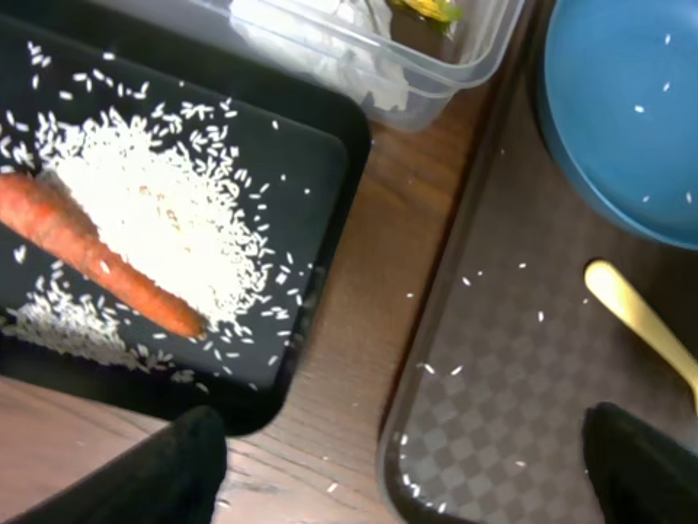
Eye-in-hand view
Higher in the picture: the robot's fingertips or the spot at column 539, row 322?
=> The spot at column 539, row 322
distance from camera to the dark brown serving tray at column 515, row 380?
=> Roughly 296 mm
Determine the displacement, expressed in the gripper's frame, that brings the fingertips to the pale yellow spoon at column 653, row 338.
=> 167 mm right, 108 mm down, 185 mm forward
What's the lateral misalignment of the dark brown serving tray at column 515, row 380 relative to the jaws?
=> 72 mm right
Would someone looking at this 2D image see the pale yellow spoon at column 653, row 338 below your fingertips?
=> No
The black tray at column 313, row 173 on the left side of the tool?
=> Yes
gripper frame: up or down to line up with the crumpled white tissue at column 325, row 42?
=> Up
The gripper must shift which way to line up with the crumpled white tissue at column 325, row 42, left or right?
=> Left
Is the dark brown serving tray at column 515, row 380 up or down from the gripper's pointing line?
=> Down
